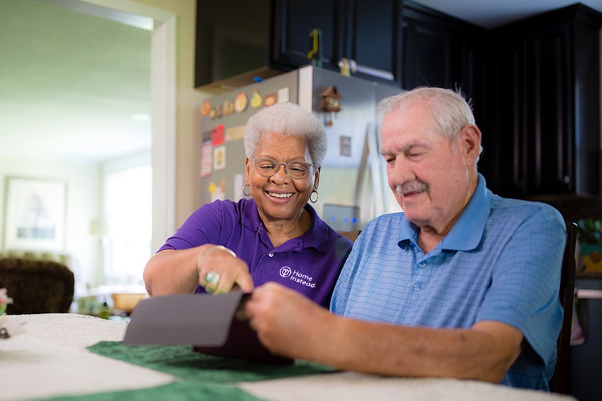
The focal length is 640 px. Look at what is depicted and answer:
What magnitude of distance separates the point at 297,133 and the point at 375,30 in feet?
7.17

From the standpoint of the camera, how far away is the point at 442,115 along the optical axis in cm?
117

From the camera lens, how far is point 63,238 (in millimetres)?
10008

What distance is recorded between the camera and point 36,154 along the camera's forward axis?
955 centimetres

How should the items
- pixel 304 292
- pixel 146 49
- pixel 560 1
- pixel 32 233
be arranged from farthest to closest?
pixel 32 233
pixel 146 49
pixel 560 1
pixel 304 292

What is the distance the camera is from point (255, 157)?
64.5 inches

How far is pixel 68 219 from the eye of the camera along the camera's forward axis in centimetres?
1012

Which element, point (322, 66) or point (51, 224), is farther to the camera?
point (51, 224)

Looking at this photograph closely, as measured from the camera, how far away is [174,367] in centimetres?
87

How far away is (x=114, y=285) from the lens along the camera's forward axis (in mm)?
9375

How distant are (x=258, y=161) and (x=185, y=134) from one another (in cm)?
199

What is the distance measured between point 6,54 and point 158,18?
7.41 feet

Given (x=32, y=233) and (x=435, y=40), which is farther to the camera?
(x=32, y=233)

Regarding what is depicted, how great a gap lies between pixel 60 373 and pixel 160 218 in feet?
8.83

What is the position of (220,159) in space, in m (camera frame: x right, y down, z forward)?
(-0.41, -0.21, 3.31)

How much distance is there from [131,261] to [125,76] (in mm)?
4642

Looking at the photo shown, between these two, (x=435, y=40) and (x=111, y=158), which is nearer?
(x=435, y=40)

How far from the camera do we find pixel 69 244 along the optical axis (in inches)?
399

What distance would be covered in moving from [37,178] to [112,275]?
6.11ft

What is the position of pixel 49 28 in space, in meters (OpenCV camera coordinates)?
(-1.73, -1.19, 4.45)

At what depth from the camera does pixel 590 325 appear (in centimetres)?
348

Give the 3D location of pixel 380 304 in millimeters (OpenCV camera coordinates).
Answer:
(149, 194, 1207)

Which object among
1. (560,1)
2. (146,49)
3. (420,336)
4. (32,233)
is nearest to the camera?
(420,336)
